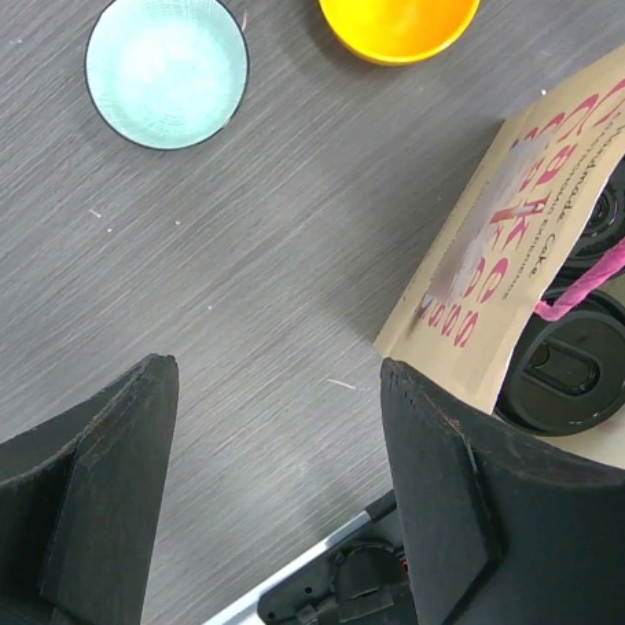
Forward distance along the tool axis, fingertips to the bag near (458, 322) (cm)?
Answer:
5.0 centimetres
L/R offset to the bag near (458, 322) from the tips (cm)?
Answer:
7.2 centimetres to the right
